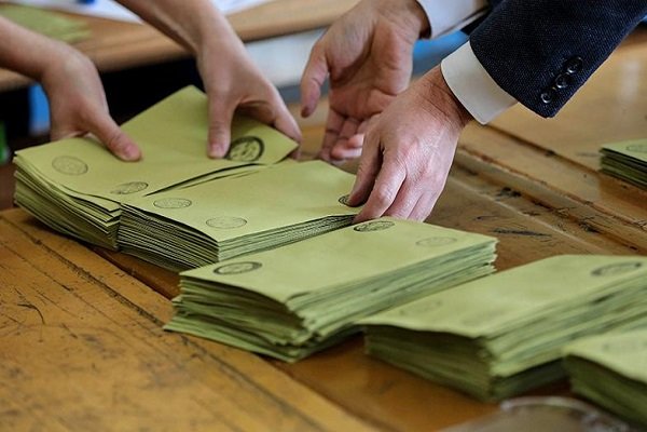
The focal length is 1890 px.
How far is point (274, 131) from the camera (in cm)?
198.9
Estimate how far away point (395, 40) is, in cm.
204.8
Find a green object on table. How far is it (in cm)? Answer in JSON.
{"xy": [324, 285], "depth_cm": 152.7}
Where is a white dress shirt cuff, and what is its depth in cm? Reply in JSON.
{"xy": [475, 85], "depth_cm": 176.8}
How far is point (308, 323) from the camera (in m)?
1.51
